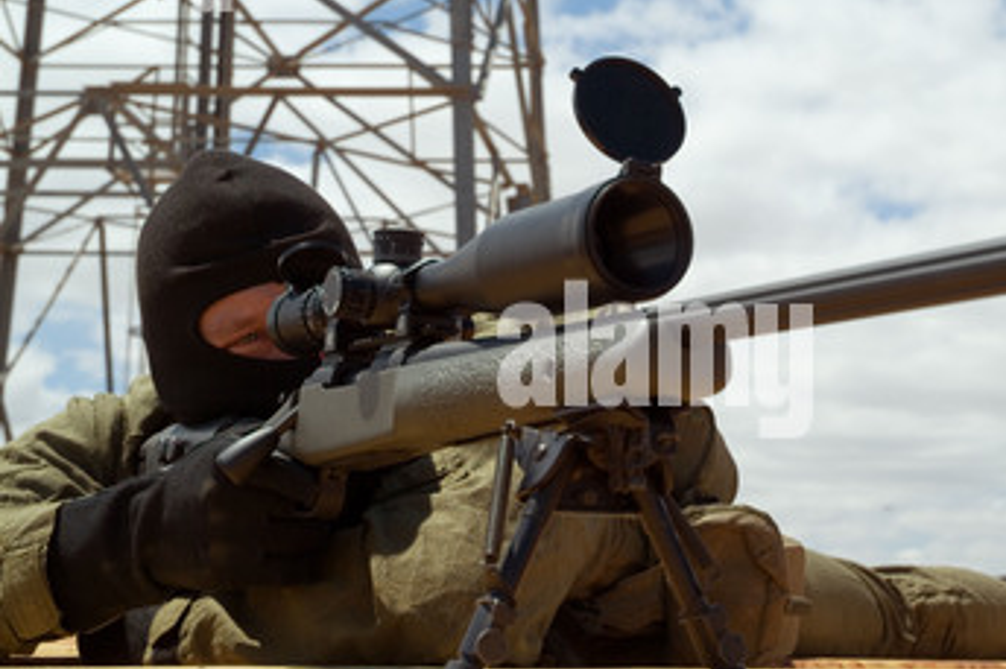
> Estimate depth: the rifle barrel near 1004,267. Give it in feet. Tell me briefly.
Looks like 4.3 feet.
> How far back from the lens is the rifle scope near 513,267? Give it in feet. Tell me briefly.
Maybe 5.2 feet.
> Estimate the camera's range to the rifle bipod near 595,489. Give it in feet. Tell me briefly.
Maybe 5.3 feet.
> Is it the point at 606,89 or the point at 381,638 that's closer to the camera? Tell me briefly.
Closer: the point at 606,89
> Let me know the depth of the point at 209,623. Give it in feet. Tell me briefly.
About 6.8 feet from the camera.
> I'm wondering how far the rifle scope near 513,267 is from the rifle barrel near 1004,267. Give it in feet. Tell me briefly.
About 1.3 feet, straight-line.
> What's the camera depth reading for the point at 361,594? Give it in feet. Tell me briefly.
Somewhere near 6.5 feet.
